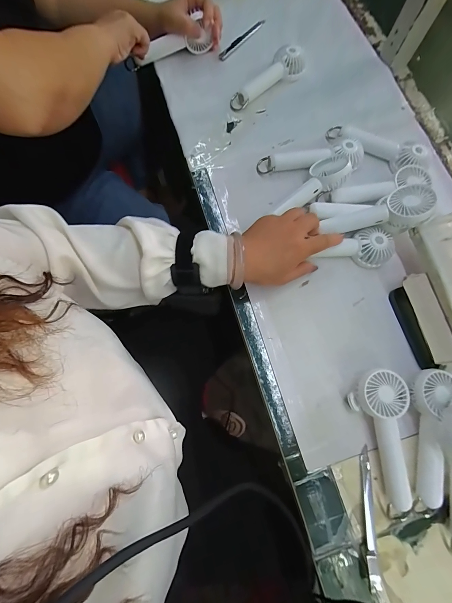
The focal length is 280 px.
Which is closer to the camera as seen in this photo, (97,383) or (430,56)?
(97,383)

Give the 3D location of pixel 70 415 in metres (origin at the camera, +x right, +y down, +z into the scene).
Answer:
(-0.109, 0.079, 0.197)

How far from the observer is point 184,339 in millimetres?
633

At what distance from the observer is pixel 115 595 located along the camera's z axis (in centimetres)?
14.9

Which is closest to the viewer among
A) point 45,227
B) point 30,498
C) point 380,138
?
point 30,498

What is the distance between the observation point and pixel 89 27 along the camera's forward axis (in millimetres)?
363

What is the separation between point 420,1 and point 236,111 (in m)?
0.319

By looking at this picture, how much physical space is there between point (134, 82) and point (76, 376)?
1.983 feet

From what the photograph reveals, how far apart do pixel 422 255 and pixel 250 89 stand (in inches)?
15.36

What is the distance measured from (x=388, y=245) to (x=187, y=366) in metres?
0.469

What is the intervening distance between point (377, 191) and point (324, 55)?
0.315 m

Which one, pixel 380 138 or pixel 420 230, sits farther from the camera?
pixel 380 138

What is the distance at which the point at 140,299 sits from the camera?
393 mm

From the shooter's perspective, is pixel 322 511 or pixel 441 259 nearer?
pixel 322 511

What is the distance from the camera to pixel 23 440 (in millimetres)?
164

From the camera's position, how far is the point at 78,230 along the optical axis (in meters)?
0.328

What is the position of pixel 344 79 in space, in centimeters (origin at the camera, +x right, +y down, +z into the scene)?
(21.4, -40.1, 51.3)

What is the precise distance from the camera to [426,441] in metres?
0.335

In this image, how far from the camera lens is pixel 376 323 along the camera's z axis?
1.297 feet

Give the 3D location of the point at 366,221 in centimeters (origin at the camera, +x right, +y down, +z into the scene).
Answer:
(19.6, -11.1, 39.4)

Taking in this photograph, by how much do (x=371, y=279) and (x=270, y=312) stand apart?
0.511ft

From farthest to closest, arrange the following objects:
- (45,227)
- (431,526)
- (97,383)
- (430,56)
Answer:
(430,56), (431,526), (45,227), (97,383)

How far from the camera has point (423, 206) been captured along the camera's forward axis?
1.186 ft
